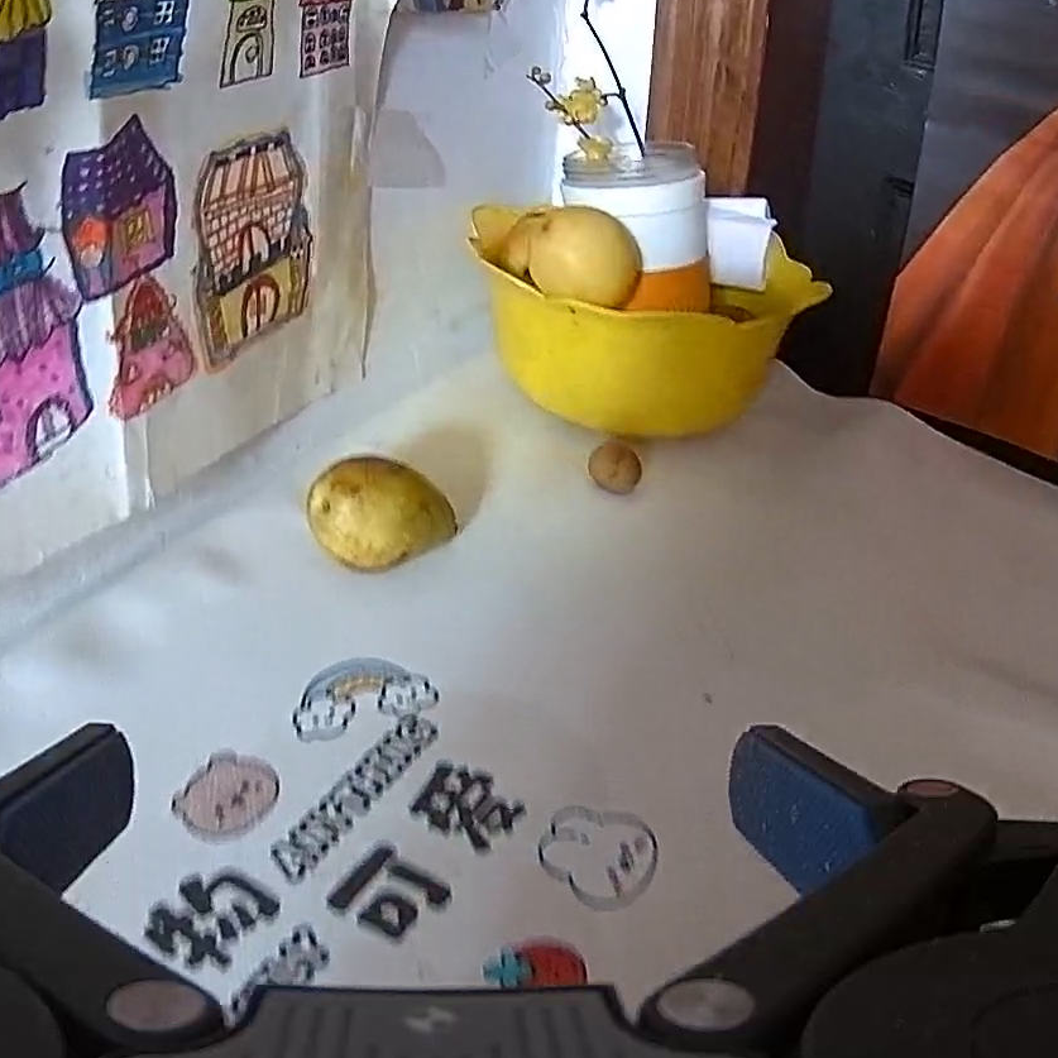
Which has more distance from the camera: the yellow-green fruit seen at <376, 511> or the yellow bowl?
the yellow bowl
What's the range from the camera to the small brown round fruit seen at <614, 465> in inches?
19.4 inches
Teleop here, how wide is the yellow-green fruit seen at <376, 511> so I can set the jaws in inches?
2.3 inches
